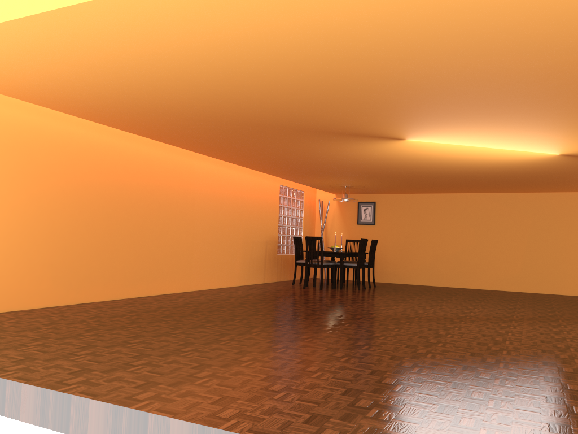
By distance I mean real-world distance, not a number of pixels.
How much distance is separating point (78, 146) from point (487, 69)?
3.83 m

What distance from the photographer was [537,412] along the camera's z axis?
212 cm

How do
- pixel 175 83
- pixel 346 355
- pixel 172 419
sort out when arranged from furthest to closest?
pixel 175 83, pixel 346 355, pixel 172 419

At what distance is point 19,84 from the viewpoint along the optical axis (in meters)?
3.51

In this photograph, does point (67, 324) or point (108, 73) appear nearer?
point (108, 73)

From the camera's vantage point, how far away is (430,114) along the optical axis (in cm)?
388

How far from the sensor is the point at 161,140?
17.5 ft

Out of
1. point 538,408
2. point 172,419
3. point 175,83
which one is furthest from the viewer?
point 175,83

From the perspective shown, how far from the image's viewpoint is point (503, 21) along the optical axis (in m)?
2.27

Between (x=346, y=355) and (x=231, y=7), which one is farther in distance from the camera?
(x=346, y=355)

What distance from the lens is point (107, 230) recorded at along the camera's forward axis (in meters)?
5.29

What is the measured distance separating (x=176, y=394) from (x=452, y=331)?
2.70 m

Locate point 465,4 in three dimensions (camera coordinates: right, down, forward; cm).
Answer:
(75, -90, 213)

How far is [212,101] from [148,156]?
2346mm

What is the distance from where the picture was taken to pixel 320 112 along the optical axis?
13.0 ft

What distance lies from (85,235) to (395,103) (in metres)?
3.30

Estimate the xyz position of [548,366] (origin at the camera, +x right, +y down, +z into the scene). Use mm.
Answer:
(1549, 892, 2990)

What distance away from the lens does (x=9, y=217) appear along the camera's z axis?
4.30 metres

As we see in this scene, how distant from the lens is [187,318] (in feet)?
14.1

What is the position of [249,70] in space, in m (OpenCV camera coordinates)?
(-0.24, -0.89, 3.05)

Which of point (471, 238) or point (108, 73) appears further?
point (471, 238)

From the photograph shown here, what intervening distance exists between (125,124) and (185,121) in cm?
64

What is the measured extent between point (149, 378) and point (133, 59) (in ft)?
5.90
